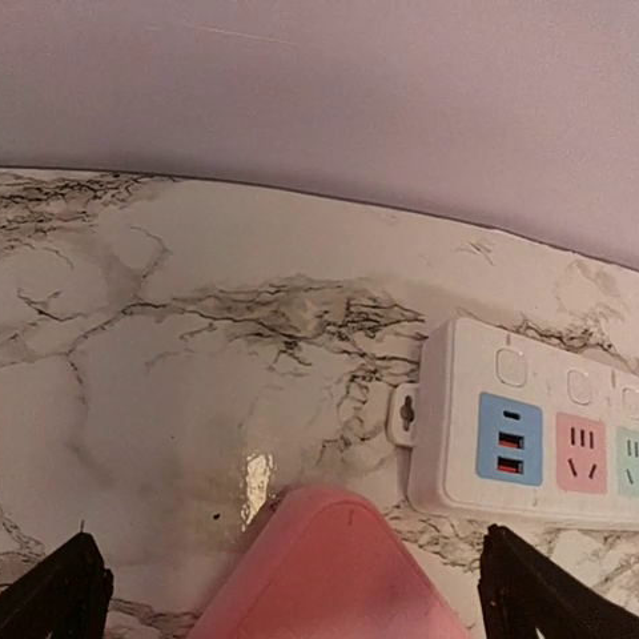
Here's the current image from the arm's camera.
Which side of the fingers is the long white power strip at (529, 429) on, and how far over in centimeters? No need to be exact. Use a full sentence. To line the gripper up with the long white power strip at (529, 429), it needs to move 10 cm to the right.
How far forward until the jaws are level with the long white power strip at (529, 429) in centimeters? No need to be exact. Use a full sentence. Counting only the direction the gripper points, the long white power strip at (529, 429) is ahead of the jaw tips by 7 cm.
